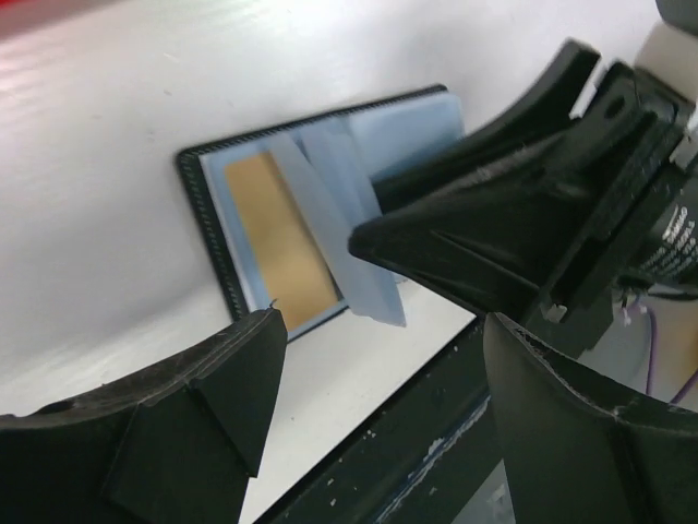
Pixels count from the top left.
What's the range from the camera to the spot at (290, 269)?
The spot at (290, 269) appears at a camera distance of 235 mm.

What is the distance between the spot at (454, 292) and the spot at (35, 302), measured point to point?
distance from the spot at (454, 292) to the spot at (35, 302) is roughly 157 mm

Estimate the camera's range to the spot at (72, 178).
The camera is separated from the spot at (72, 178) by 181 mm.

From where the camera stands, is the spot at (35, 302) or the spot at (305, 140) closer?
Of the spot at (35, 302) and the spot at (305, 140), the camera is closer to the spot at (35, 302).

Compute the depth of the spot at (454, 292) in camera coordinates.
The spot at (454, 292) sits 193 mm from the camera.

